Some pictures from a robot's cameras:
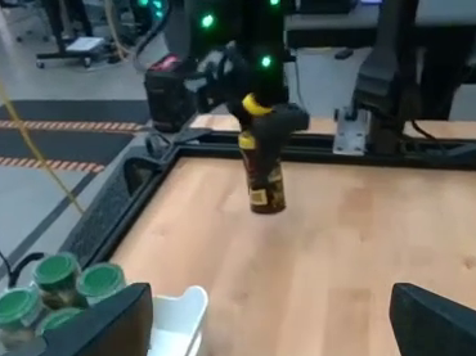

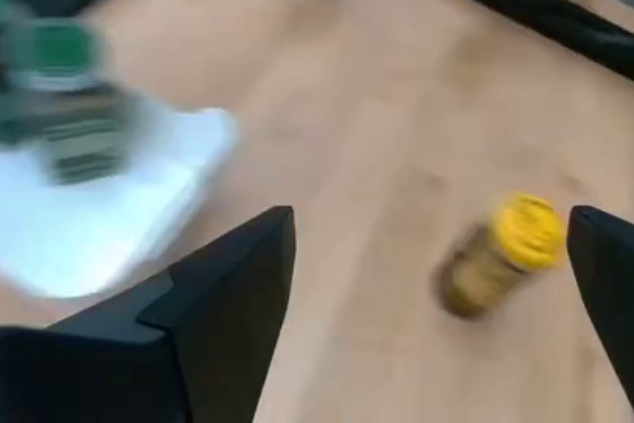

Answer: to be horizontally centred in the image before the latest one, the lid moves right.
